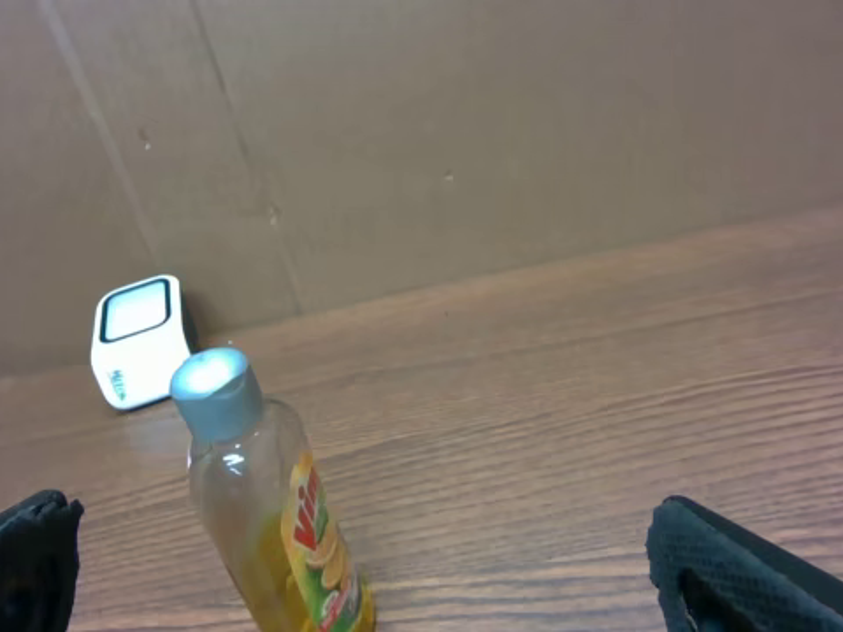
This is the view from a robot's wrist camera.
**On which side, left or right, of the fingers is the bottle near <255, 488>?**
left

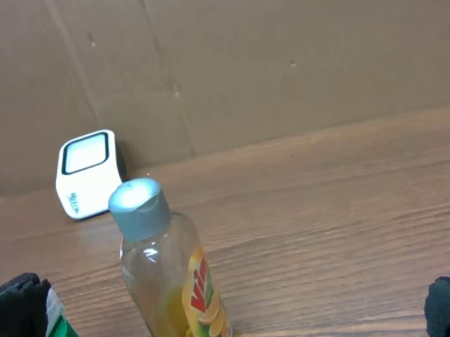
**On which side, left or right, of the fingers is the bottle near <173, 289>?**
left

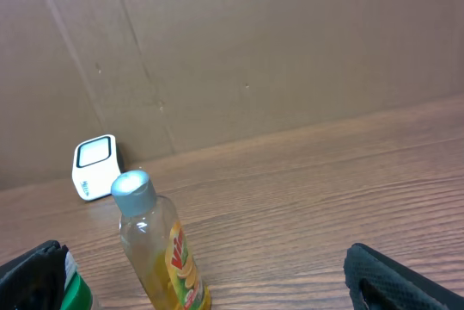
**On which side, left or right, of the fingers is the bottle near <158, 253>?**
left

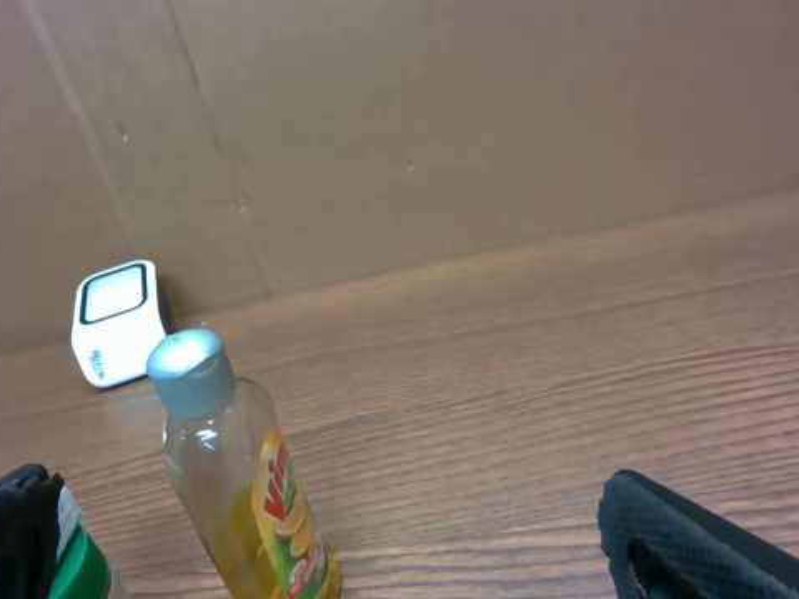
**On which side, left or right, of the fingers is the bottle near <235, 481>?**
left

